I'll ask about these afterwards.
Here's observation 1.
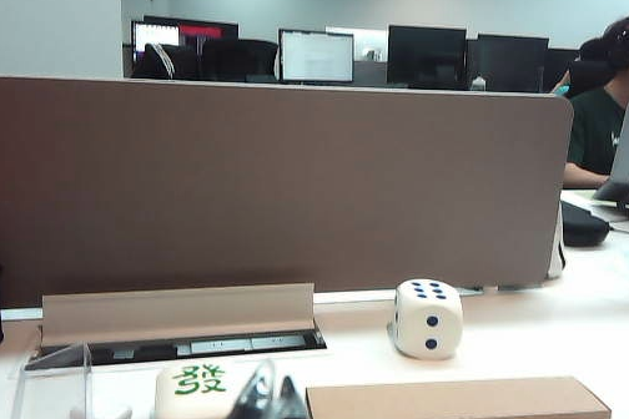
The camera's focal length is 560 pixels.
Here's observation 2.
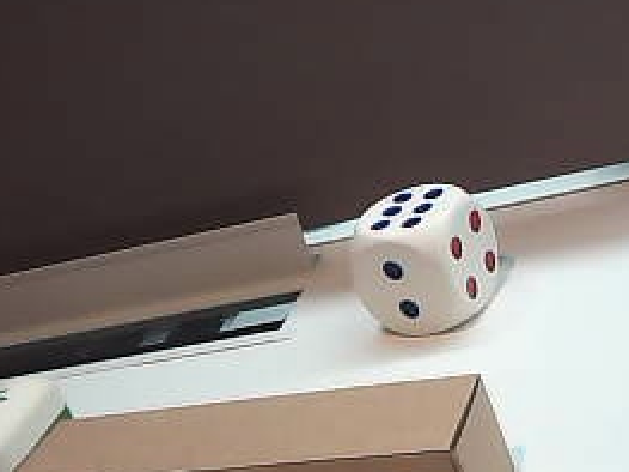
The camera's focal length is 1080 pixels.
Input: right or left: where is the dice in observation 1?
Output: right
